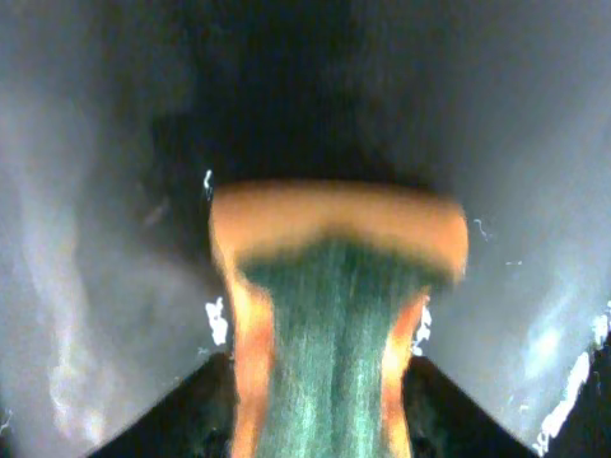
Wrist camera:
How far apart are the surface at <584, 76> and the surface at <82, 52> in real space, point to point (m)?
0.103 m

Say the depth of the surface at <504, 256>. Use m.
0.106 m

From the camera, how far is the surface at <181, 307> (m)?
0.106 m

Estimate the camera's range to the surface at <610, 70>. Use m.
0.087 m

